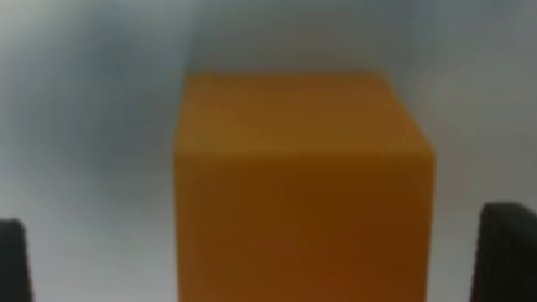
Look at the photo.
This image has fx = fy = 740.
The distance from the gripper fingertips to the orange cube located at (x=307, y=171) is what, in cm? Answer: Close to 2.1 cm.
